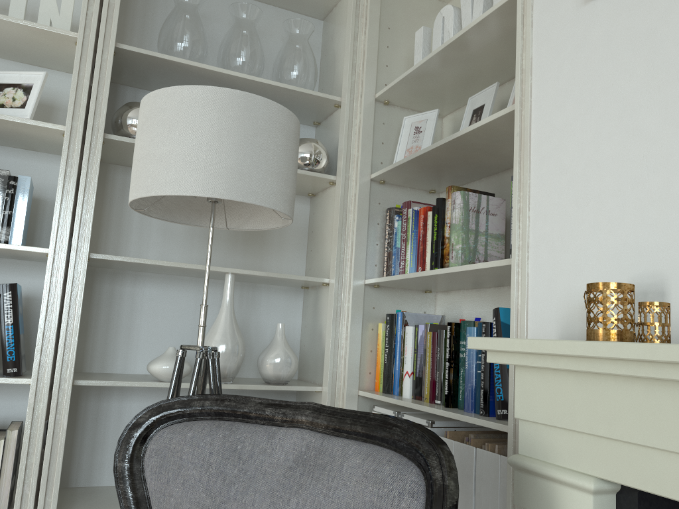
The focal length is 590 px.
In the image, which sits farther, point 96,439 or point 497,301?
point 96,439

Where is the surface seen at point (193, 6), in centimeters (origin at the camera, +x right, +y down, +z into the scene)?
(-57, -97, 231)

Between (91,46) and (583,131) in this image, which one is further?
(91,46)

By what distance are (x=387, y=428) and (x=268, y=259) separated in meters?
1.50

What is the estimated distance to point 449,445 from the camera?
1628 mm

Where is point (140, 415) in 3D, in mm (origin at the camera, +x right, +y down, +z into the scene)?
(-444, 360, 1311)

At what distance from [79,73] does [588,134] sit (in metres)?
1.57

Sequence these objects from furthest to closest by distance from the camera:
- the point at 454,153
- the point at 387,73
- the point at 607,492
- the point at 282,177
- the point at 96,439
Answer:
1. the point at 387,73
2. the point at 96,439
3. the point at 454,153
4. the point at 282,177
5. the point at 607,492

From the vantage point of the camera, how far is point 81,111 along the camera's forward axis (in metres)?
1.91

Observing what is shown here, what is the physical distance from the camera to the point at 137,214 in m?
2.31

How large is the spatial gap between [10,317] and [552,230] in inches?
63.3

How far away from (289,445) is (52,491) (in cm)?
100

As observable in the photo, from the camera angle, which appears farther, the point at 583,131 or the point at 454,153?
the point at 454,153

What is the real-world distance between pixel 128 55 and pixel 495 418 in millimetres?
1708

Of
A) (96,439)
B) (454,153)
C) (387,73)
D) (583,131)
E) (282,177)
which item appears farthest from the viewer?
(387,73)

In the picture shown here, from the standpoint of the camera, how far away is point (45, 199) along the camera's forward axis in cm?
218

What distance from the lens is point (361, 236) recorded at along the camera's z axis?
222 cm

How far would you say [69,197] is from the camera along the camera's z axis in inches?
73.4

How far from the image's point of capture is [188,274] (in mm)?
2286

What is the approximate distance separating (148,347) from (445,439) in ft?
4.02

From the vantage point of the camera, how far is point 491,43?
1842 millimetres

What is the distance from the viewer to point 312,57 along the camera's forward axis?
2468 millimetres

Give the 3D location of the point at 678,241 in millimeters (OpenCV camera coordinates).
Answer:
(586, -22, 1017)
